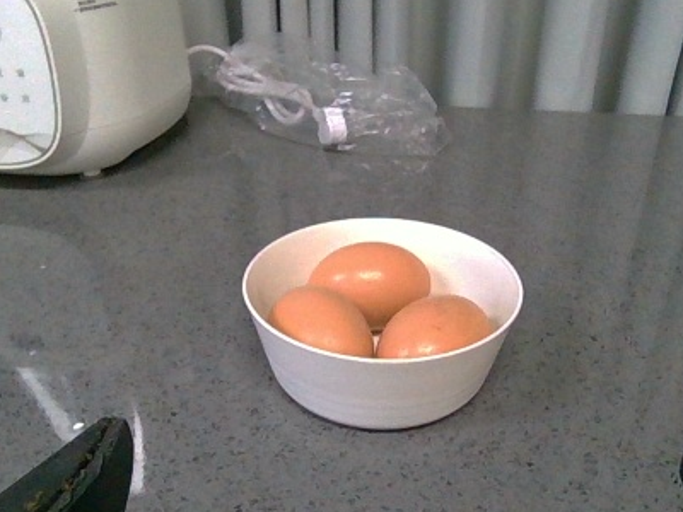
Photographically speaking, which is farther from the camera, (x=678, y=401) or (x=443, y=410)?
(x=678, y=401)

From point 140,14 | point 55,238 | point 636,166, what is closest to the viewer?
point 55,238

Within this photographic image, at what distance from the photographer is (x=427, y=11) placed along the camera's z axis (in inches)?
26.80

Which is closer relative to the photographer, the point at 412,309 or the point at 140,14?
the point at 412,309

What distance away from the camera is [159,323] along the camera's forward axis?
34.3 cm

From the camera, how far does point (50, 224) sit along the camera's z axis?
0.443 meters

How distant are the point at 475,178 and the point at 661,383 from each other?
25.2cm

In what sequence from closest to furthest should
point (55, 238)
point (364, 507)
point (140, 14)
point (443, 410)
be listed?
point (364, 507) < point (443, 410) < point (55, 238) < point (140, 14)

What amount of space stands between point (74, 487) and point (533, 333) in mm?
286

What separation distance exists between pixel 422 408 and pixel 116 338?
0.159m

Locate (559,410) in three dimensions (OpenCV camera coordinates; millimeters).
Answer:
(92, 66, 285)

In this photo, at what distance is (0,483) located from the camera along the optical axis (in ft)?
0.812

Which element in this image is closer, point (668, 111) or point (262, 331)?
point (262, 331)

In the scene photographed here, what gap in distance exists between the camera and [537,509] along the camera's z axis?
0.239 meters

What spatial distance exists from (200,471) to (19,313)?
159 mm

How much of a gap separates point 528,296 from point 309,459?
0.168 m

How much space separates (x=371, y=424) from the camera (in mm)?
265

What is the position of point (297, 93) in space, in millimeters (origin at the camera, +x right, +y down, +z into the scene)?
(-39, -146, 620)

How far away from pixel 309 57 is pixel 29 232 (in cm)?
32.0

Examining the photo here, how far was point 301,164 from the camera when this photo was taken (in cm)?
54.2

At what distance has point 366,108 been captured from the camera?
56.7 centimetres

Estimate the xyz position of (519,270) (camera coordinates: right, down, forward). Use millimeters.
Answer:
(104, 9, 396)

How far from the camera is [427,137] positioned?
0.571 metres
